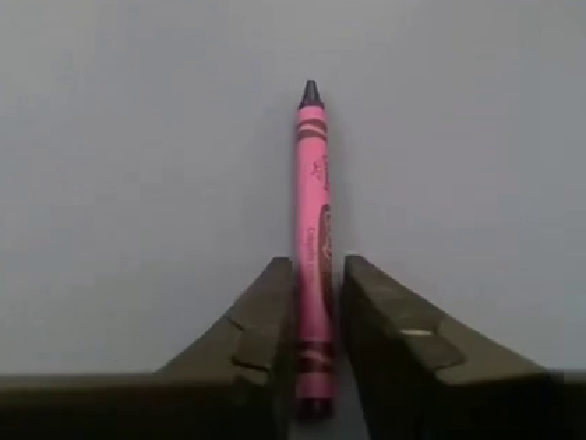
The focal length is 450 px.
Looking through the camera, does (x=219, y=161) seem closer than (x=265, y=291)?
No

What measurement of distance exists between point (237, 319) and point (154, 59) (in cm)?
9.8

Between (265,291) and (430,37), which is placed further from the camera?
(430,37)

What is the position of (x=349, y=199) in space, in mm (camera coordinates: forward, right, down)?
(119, 14, -5)

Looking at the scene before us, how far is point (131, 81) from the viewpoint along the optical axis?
0.436ft

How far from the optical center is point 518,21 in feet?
0.500

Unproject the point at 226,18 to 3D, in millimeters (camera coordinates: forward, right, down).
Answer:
(147, -22, -66)

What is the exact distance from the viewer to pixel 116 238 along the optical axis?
111mm

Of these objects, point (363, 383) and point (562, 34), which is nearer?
point (363, 383)

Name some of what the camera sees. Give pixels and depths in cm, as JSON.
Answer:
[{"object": "magenta crayon", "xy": [311, 197], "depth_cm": 11.1}]

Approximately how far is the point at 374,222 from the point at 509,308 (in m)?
0.037

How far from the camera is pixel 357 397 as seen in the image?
0.312 feet

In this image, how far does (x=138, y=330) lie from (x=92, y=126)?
6.1 centimetres

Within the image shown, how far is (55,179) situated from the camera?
0.117m

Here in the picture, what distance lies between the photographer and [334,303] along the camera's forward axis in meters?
0.103

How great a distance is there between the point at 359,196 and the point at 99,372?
0.244ft

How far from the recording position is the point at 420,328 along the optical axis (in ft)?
0.238

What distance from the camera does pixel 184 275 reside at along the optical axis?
0.107 meters
